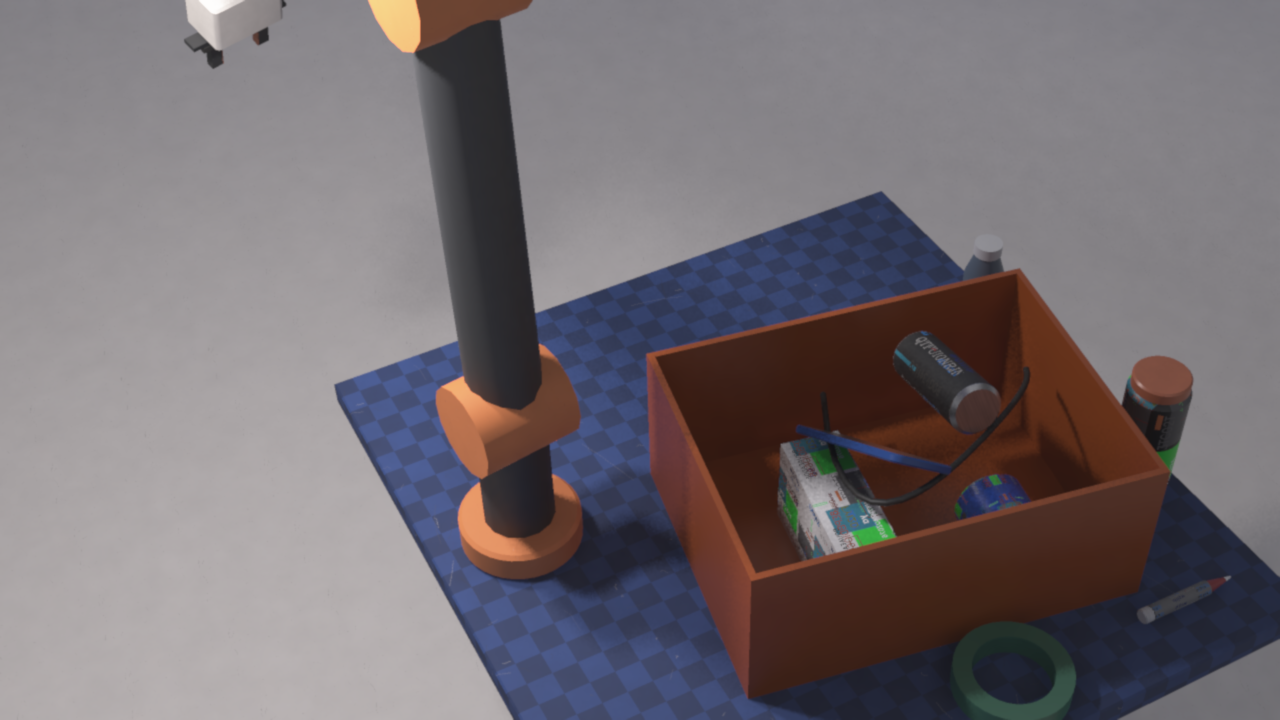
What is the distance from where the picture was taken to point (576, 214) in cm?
353.5

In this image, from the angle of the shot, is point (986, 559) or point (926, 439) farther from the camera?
point (926, 439)

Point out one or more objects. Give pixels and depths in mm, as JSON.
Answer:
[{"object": "phone", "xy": [874, 449], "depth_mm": 1531}]

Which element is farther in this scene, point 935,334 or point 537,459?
point 935,334

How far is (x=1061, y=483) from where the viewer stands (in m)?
1.740

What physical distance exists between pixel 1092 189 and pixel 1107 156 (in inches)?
4.95

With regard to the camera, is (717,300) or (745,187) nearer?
(717,300)

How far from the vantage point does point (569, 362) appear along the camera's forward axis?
74.81 inches

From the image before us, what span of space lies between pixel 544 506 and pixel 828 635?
0.309 metres

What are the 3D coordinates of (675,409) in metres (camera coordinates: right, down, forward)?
(0.033, 0.047, 1.600)

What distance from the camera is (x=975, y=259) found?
1.822 m

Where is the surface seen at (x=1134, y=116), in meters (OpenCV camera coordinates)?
(1.088, -0.536, 3.736)

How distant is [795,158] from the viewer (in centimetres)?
365.7

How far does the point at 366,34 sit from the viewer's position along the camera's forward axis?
13.331 feet

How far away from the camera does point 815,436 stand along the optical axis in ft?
5.257

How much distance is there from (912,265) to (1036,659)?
57.9 centimetres

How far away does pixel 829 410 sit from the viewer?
1783 millimetres

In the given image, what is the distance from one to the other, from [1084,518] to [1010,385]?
29.8 centimetres
